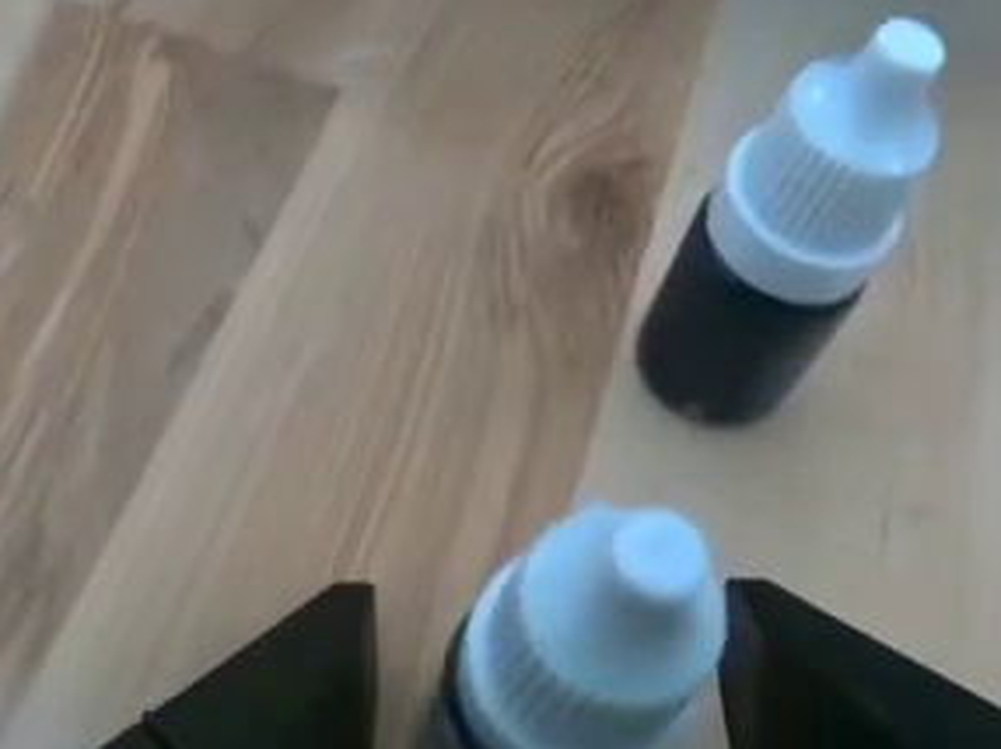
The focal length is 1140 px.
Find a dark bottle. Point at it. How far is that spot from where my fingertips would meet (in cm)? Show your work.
Where the fingertips would meet: pixel (557, 641), depth ~ 11.0 cm
Dark bottle: pixel (799, 225), depth ~ 10.7 cm
Ahead = object depth - fingertip depth = 10.7 - 11.0 = -0.3 cm
Right of the fingertips ~ 2.3 cm
Down from the fingertips ~ -4.0 cm
Total distance = sqrt(ahead**2 + right**2 + down**2) = sqrt((-0.3)**2 + 2.3**2 + (-4.0)**2) = 4.6 cm
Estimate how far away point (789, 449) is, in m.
0.133
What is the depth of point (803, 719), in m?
0.084
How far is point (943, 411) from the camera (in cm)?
13.9
